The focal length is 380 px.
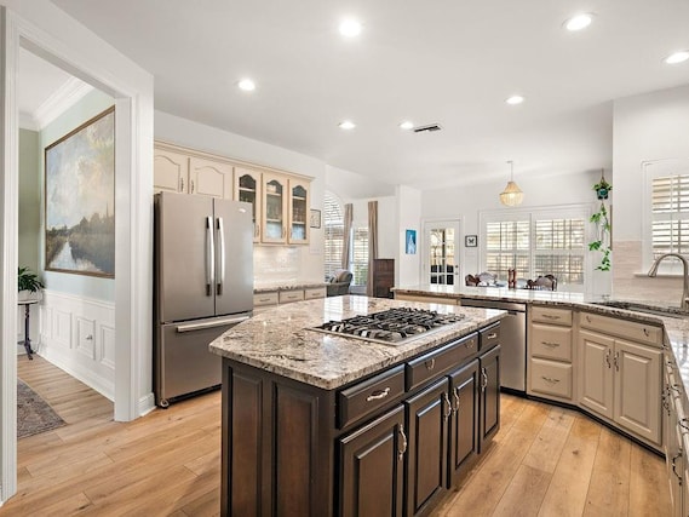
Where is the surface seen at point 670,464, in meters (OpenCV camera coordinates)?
(1.48, 0.94, 1.73)

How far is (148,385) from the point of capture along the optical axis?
122 inches

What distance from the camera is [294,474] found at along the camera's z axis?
4.35 ft

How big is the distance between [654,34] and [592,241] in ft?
16.2

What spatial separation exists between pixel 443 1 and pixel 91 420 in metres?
3.69

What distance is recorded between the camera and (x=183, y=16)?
230cm

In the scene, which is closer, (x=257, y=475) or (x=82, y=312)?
(x=257, y=475)

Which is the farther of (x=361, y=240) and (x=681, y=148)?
(x=361, y=240)

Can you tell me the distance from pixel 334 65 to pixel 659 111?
2673 millimetres

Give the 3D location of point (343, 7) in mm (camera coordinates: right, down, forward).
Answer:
(-6, -1429, 2188)

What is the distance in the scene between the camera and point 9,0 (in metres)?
1.95

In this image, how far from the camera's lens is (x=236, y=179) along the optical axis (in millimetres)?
4350

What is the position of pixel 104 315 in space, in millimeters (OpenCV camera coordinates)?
(-2116, 503, 3413)

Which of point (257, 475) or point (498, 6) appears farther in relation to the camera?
point (498, 6)

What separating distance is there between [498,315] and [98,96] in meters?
3.85

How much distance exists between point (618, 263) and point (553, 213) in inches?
160

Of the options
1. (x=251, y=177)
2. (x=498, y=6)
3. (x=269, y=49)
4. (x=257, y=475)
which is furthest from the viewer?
(x=251, y=177)

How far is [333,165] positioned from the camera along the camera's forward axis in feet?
20.1

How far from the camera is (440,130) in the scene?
4351 millimetres

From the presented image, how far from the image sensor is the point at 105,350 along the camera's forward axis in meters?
3.41

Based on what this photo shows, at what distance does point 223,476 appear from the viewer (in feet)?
5.25

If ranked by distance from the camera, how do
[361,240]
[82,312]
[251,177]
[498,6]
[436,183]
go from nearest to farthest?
1. [498,6]
2. [82,312]
3. [251,177]
4. [436,183]
5. [361,240]

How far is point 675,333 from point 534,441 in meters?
1.17
